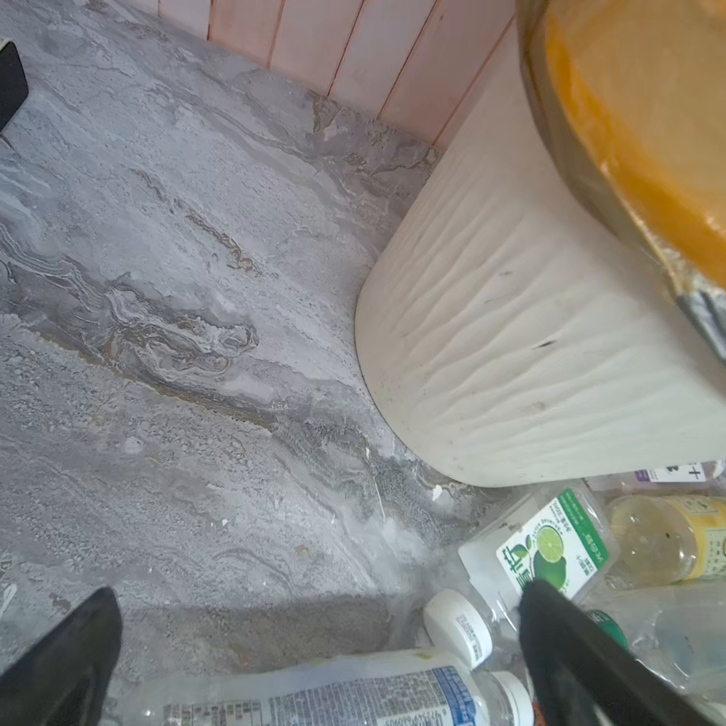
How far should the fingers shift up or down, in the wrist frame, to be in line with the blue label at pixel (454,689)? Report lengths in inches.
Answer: Down 5.5 in.
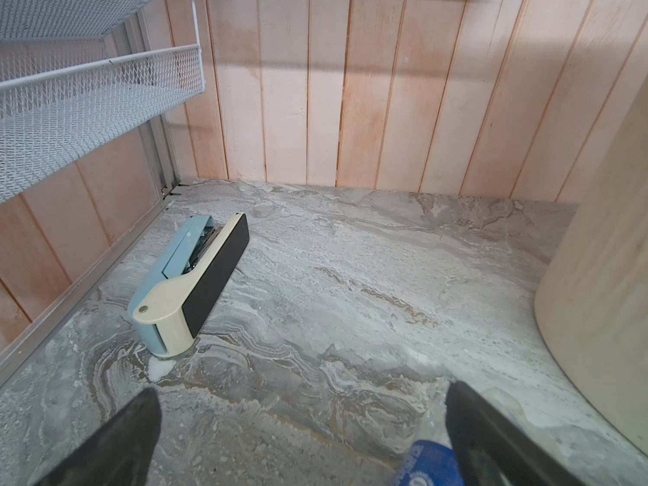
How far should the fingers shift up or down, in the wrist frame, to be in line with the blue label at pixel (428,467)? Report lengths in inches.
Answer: Down 2.5 in.
